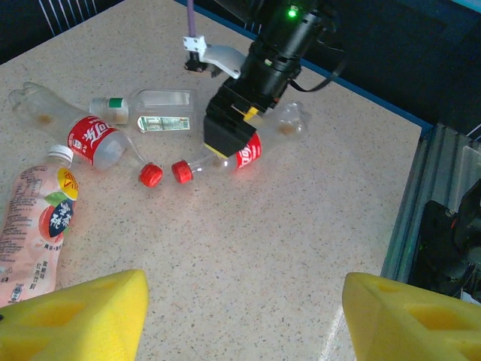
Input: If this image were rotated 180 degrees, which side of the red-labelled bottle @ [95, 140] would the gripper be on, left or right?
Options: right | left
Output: left
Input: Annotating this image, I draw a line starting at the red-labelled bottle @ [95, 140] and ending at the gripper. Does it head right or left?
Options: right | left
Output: right
